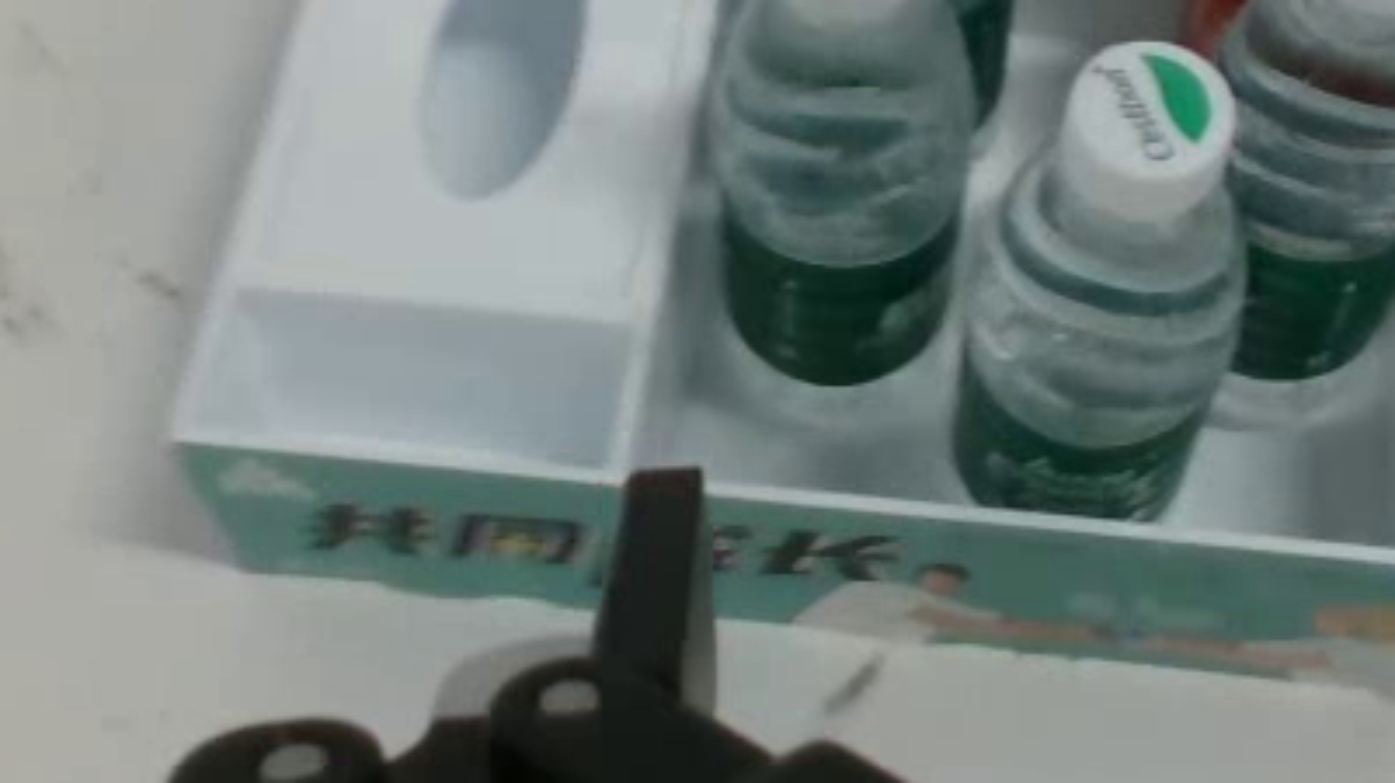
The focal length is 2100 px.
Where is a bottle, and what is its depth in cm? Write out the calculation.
Pixel: (1107, 290)
Endpoints: (986, 261), (1241, 297)
Size in pixels = √((1241 - 986)² + (297 - 261)²) = 258 px
Real size ≈ 5.3 cm
Distance = focal length × real size / size in pixels = 2100 × 5.3 / 258 = 43.1 cm
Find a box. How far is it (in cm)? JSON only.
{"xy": [464, 314], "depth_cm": 50.2}
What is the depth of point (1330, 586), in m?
0.481
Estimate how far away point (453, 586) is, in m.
0.539
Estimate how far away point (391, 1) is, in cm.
54.9
